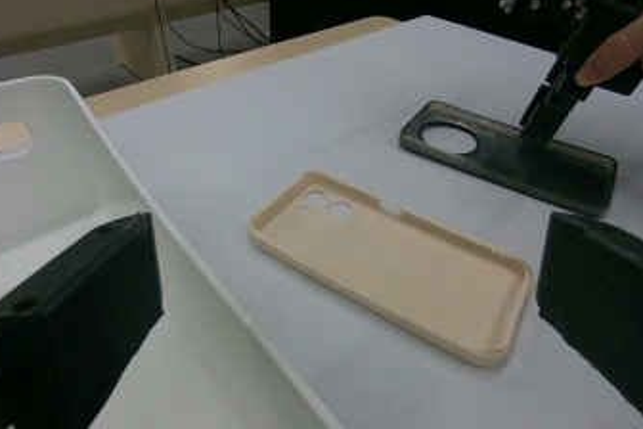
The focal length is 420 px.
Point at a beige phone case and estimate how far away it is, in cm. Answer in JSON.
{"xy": [395, 261], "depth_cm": 26.4}
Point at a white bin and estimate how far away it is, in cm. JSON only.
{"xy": [54, 219], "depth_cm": 27.7}
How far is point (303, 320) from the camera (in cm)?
23.0
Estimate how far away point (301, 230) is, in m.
0.283
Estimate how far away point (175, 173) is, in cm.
33.0
